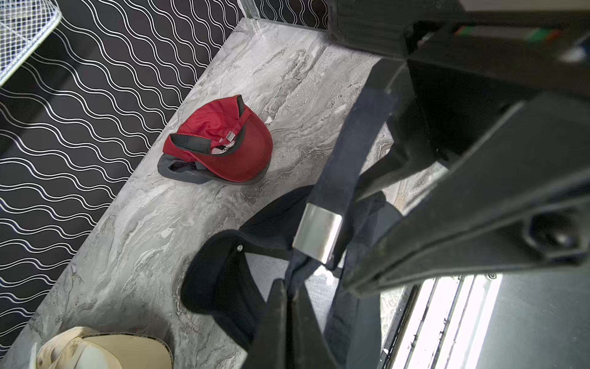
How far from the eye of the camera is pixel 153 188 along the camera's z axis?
0.543m

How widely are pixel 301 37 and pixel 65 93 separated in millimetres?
572

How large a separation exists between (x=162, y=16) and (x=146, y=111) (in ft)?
0.762

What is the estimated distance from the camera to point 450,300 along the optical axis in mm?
318

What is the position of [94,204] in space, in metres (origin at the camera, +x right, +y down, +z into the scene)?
(-0.530, 0.078, 0.557)

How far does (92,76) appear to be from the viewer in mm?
461

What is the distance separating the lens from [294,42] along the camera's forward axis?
59.5 cm

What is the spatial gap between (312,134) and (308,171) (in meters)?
0.087

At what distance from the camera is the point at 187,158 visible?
452 mm

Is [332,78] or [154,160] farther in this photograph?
[154,160]

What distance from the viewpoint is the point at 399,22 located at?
0.412 m

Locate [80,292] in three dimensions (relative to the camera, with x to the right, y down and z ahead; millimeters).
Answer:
(-504, 267, 496)

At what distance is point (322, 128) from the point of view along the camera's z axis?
477 millimetres

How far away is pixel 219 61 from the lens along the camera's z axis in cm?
65.5

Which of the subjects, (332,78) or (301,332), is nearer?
(301,332)

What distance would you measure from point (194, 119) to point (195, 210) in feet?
0.677

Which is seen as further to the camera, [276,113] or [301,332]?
[276,113]
